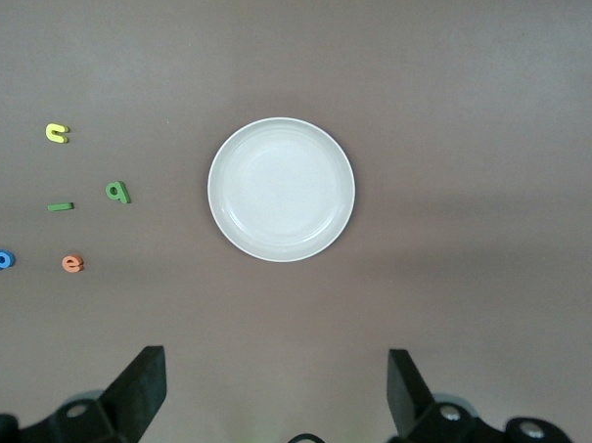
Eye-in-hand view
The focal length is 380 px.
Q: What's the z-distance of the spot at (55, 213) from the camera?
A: The spot at (55, 213) sits about 21.7 in away.
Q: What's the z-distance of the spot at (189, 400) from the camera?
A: The spot at (189, 400) sits about 24.9 in away.
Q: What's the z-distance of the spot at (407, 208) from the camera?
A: The spot at (407, 208) sits about 21.2 in away.
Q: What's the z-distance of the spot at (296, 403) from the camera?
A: The spot at (296, 403) sits about 24.7 in away.
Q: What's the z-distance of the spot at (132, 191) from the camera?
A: The spot at (132, 191) sits about 21.3 in away.
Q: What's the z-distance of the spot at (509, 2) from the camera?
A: The spot at (509, 2) sits about 18.4 in away.
